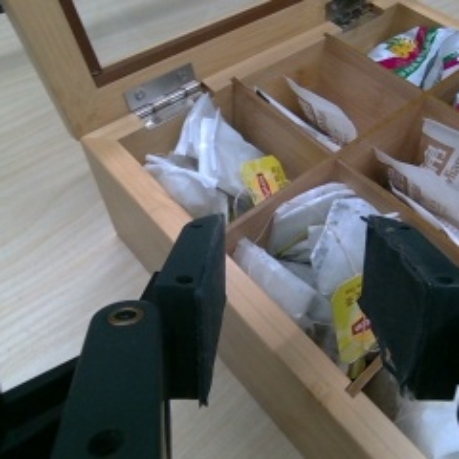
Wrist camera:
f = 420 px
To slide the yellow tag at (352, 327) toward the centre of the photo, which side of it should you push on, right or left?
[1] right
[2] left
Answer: [1]
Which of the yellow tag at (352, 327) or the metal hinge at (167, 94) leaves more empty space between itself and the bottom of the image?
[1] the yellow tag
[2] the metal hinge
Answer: [2]
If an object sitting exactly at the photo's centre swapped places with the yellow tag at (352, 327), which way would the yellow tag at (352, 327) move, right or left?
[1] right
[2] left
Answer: [2]
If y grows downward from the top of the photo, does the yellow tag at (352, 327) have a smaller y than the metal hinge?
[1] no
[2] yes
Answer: [1]
